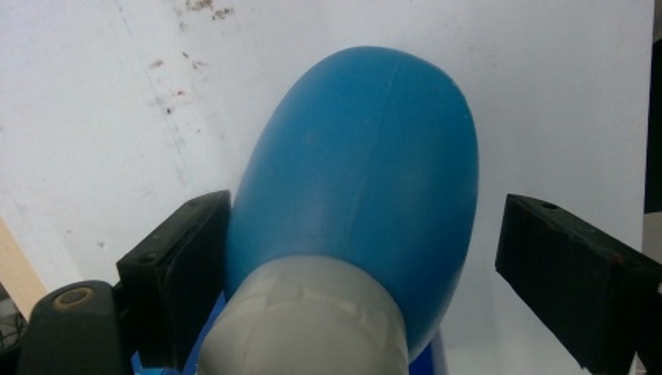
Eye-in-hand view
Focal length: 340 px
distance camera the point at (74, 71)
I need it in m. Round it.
0.24 metres

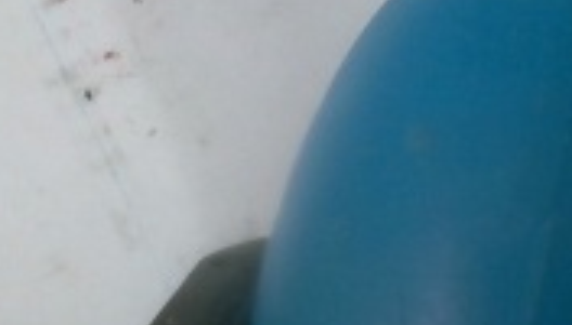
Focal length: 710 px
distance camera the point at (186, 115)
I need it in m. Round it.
0.24 metres

